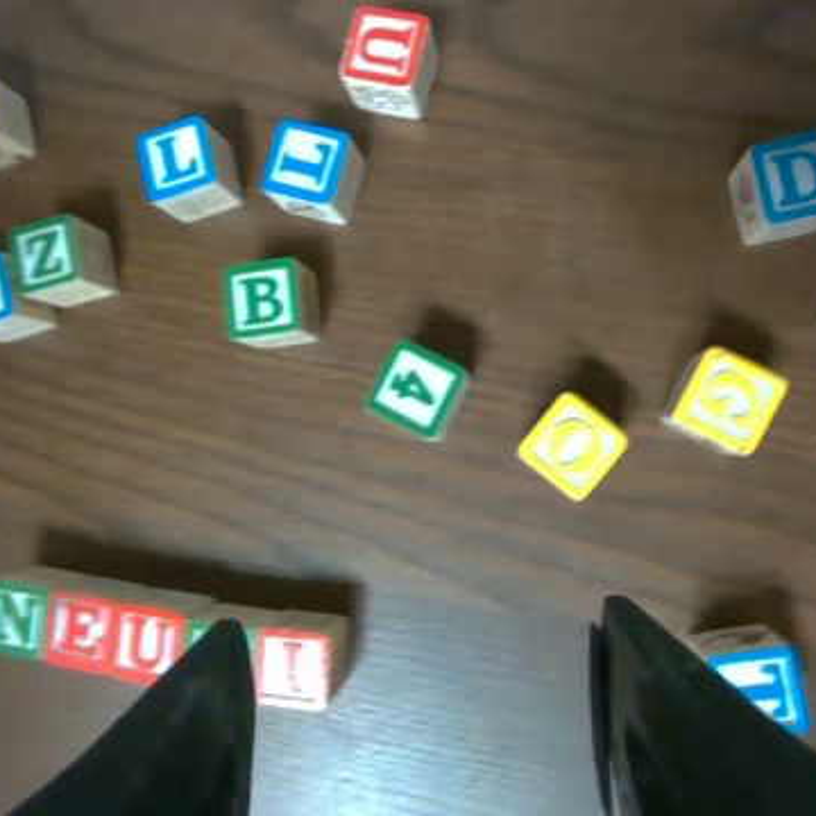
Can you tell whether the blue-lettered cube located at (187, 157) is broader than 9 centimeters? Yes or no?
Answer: No
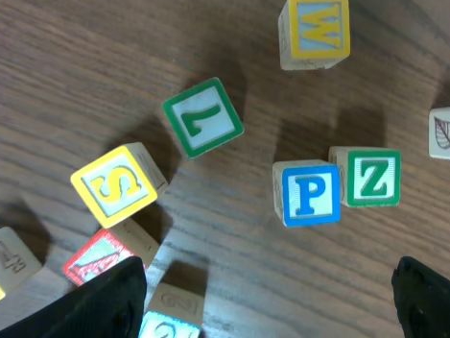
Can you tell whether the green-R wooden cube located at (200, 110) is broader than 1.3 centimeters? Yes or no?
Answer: Yes
